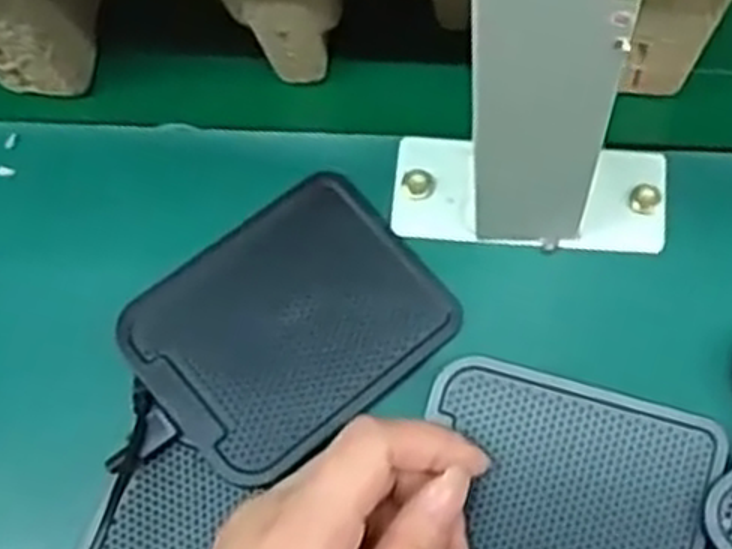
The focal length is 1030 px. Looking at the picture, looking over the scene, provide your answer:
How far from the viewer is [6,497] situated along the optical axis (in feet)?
1.377

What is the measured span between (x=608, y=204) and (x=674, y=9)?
7.4cm

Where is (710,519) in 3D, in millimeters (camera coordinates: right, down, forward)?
(110, 79, 319)

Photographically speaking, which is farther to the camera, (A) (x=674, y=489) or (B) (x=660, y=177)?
(B) (x=660, y=177)

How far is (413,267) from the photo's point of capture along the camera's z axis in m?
0.371

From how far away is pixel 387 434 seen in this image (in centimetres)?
29.9

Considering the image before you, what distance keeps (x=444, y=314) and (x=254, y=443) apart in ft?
0.258

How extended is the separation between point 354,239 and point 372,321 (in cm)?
3.2

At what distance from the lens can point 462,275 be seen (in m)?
0.371

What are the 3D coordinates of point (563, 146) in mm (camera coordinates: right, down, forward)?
(58, -37, 296)

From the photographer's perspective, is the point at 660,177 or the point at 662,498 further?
the point at 660,177

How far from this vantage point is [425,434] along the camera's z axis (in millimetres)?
306

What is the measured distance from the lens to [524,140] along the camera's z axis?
295 millimetres

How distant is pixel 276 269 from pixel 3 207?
110 mm

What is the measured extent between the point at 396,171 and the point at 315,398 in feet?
0.296

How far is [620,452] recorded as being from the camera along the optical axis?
1.102 feet

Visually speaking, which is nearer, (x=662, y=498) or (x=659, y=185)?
(x=662, y=498)

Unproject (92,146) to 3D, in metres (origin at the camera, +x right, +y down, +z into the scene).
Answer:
(-0.105, -0.050, 0.419)

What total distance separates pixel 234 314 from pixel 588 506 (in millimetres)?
138

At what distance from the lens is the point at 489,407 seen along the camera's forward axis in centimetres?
34.2

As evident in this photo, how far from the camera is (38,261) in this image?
415 millimetres
